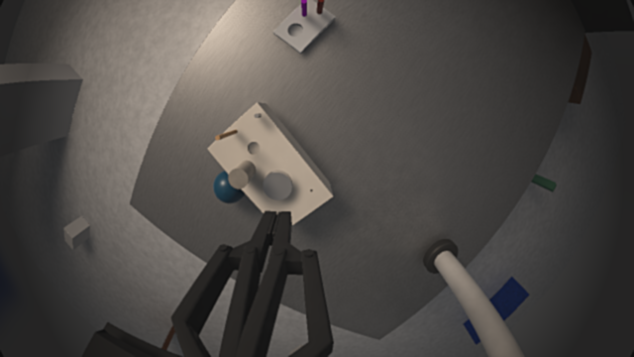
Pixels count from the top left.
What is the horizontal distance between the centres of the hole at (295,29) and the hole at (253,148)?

19cm

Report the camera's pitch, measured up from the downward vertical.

18°

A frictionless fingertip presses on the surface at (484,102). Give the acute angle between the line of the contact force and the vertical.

0°

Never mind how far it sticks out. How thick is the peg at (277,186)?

4cm

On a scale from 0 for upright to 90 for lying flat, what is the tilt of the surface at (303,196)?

90°

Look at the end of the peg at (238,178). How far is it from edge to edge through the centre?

3cm

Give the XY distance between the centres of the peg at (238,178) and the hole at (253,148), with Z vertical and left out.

3cm

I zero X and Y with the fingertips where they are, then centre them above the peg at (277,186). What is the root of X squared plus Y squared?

4cm

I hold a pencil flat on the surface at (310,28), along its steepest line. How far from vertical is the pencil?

90°

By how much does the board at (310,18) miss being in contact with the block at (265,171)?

10cm

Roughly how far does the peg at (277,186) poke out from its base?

1cm

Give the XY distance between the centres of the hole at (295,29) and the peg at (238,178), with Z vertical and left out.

22cm

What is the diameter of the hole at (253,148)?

2cm

